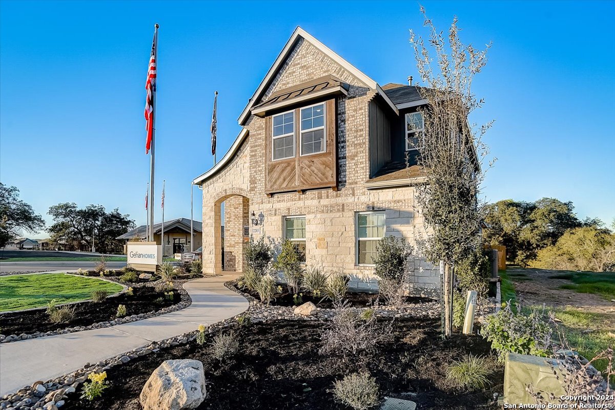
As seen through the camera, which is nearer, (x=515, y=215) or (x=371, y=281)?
(x=371, y=281)

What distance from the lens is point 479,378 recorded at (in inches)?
146

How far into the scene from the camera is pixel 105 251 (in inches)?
1874

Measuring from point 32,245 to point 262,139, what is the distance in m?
68.6

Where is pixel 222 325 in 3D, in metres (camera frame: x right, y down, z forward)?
(-1.56, 2.20, 6.20)

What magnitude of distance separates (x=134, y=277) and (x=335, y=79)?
409 inches

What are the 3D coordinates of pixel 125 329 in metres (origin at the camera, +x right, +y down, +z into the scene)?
(-3.20, 2.19, 5.96)

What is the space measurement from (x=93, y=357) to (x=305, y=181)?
26.6 ft

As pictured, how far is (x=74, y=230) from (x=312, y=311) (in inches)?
2063

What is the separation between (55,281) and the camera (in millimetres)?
12492

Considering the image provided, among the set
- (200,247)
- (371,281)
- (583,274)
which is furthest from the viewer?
(200,247)

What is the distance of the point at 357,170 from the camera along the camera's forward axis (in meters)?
10.9

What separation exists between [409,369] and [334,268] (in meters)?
7.03

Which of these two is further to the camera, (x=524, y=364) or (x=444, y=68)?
(x=444, y=68)

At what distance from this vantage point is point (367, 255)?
10719mm

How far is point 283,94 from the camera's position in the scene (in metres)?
12.4

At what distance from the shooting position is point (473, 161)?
5523mm

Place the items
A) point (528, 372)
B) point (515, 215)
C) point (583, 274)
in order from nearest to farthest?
point (528, 372), point (583, 274), point (515, 215)

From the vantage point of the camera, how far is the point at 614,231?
1959 cm

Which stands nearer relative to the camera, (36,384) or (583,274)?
(36,384)

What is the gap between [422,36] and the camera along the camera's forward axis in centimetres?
578

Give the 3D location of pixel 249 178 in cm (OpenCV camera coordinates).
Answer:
(-228, -106, 1341)

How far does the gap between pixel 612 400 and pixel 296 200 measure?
32.6ft
